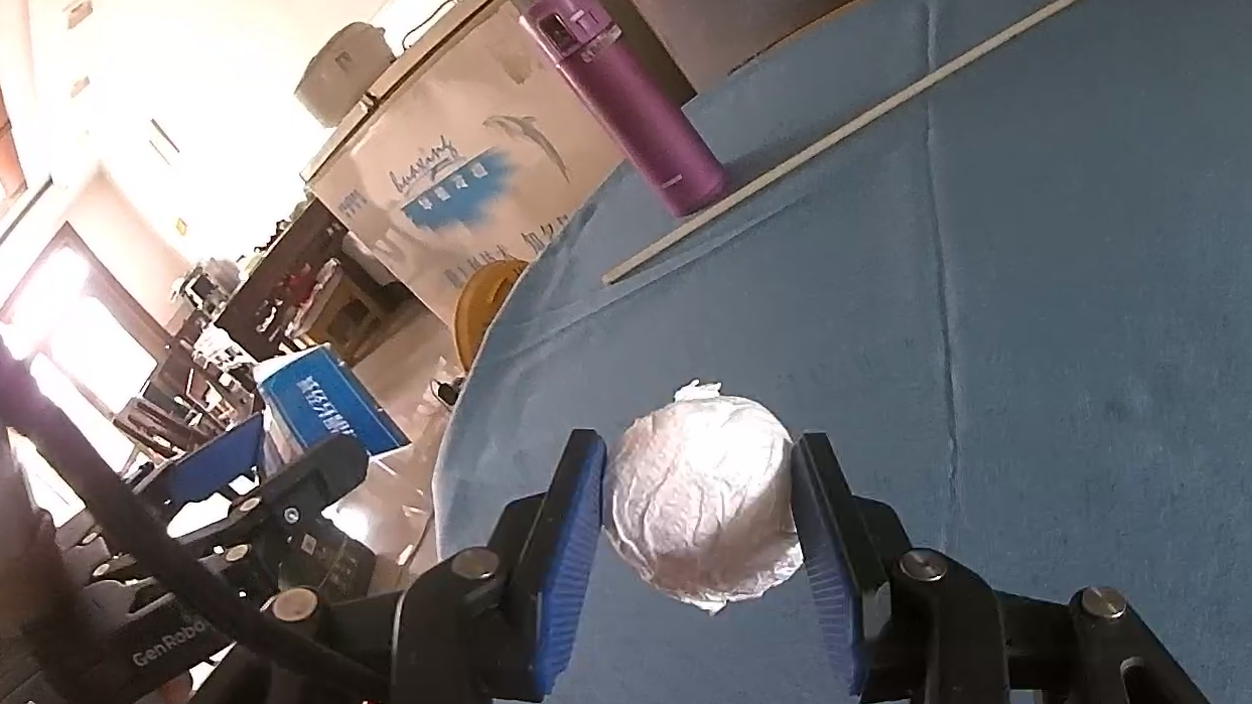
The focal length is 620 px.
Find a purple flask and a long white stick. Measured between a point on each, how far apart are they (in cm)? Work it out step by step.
Purple flask: pixel (571, 25), depth ≈ 44.3 cm
Long white stick: pixel (1047, 11), depth ≈ 43.8 cm
Difference across the image ≈ 40.5 cm
Depth difference = 44.3 − 43.8 = 0.5 cm
Distance = √(difference across the image² + depth difference²) = √(40.5² + 0.5²) = 40.5 cm
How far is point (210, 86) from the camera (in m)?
2.333
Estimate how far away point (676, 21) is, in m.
0.885
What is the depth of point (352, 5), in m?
1.812
